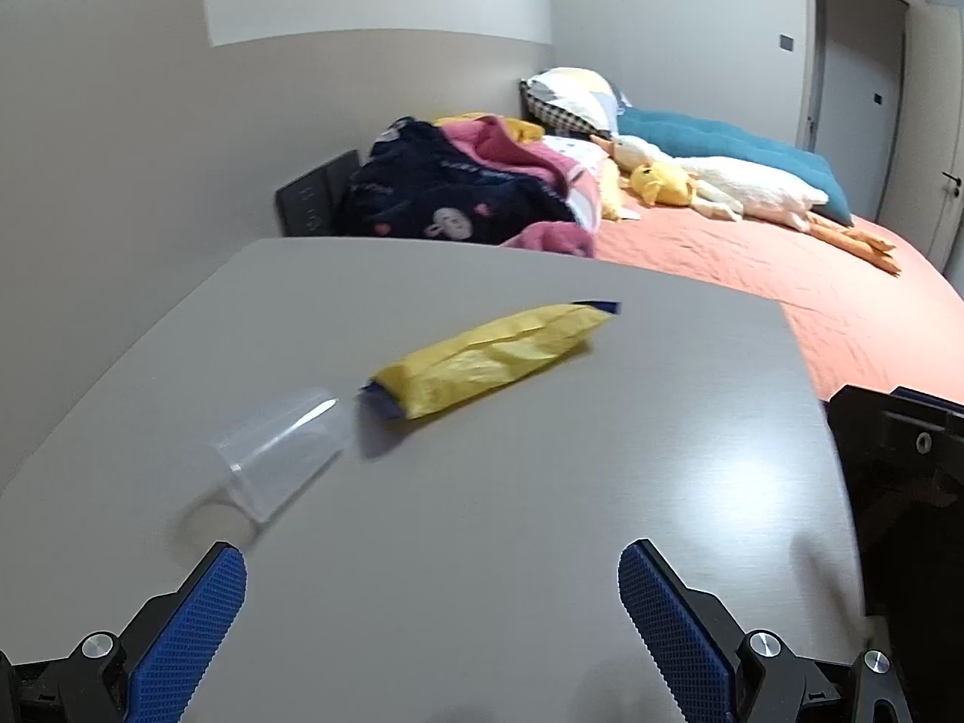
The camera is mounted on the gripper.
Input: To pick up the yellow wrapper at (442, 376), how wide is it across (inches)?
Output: 1.3 inches
